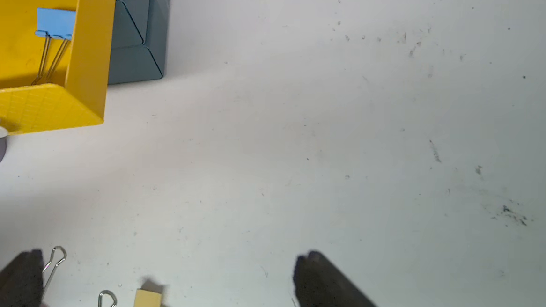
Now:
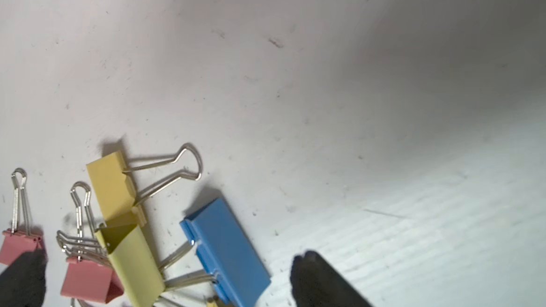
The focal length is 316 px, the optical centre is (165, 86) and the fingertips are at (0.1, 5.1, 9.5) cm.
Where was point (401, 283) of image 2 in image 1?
out of view
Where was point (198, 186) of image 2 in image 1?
out of view
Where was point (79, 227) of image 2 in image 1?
out of view
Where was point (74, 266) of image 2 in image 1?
out of view
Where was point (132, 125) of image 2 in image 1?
[178, 282]
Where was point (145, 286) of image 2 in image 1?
out of view
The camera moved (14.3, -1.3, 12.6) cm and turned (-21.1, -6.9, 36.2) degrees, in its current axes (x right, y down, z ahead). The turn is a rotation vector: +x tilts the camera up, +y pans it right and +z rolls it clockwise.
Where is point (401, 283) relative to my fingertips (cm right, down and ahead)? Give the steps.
Same point in image 1: out of view, so can't triangulate
Depth by eye ≈ 14.4 cm
Right of the camera ≈ 10.8 cm
Down from the camera ≈ 8.4 cm
From the fingertips = (right, down, depth) - fingertips = (10.8, 8.4, 14.4) - (0.1, 5.1, 9.5) = (10.7, 3.3, 4.9) cm
Would the fingertips close on that exact spot? no
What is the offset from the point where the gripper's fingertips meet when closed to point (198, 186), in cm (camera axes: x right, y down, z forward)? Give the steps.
Same point in image 1: out of view, so can't triangulate
Depth by eye ≈ 19.7 cm
Right of the camera ≈ 2.0 cm
Down from the camera ≈ 5.8 cm
From the fingertips = (right, down, depth) - fingertips = (2.0, 5.8, 19.7) - (0.1, 5.1, 9.5) = (1.9, 0.7, 10.2) cm
Would the fingertips close on that exact spot? no
